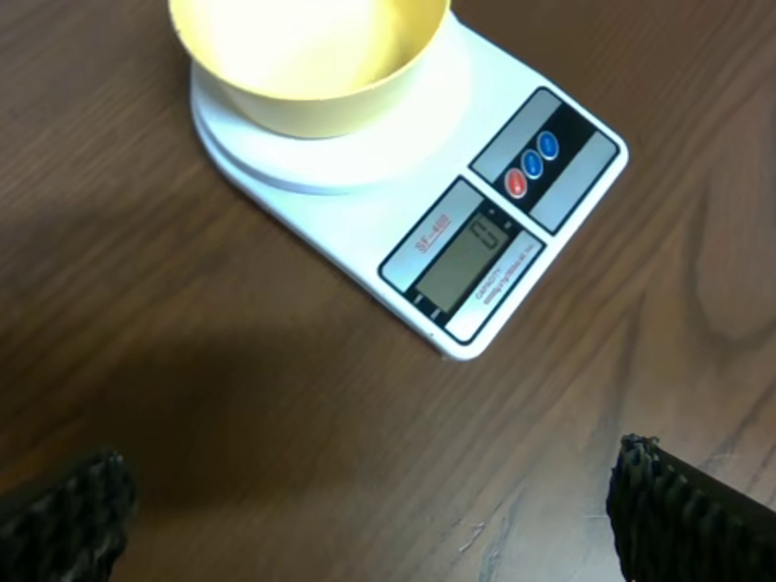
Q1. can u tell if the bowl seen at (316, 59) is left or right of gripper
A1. I'd say left.

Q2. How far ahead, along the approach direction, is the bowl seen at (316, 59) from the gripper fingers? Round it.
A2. About 21 cm, forward only.

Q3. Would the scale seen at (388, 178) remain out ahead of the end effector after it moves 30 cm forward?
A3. No.

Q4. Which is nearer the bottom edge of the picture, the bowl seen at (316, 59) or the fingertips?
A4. The fingertips are closer to the bottom edge than the bowl seen at (316, 59).

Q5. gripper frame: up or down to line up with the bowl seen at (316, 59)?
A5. It's up.

